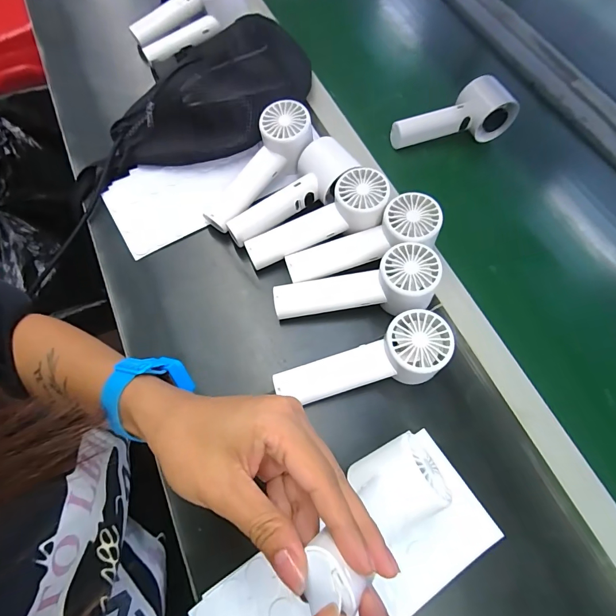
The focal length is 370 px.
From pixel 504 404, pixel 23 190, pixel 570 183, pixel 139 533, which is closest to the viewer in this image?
pixel 139 533

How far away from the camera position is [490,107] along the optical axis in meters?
0.434

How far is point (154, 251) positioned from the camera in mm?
395

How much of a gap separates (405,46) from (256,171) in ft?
1.267

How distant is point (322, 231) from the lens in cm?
38.1

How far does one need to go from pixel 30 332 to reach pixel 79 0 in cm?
60.8

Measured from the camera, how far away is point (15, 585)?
16.4 cm

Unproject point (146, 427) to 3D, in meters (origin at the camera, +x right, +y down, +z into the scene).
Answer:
(-0.091, 0.067, 0.208)

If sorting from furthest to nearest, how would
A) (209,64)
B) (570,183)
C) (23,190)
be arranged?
1. (23,190)
2. (570,183)
3. (209,64)

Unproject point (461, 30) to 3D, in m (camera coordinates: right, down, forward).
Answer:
(0.246, -0.446, 0.585)

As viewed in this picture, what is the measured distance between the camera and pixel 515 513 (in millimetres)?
298

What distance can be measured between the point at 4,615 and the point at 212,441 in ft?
0.346

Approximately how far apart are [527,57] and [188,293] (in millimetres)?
612

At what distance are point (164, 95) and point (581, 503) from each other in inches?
22.51

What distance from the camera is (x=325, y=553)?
16.5cm

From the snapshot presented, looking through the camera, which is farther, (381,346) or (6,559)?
(381,346)

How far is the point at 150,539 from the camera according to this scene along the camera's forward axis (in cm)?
30.7

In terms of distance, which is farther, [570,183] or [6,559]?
[570,183]

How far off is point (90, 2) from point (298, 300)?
0.631 meters

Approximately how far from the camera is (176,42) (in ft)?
1.624

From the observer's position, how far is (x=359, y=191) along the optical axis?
36.2cm

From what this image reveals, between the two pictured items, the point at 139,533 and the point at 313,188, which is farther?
the point at 313,188

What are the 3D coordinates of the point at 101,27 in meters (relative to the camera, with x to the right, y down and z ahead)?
(-0.321, -0.435, 0.569)
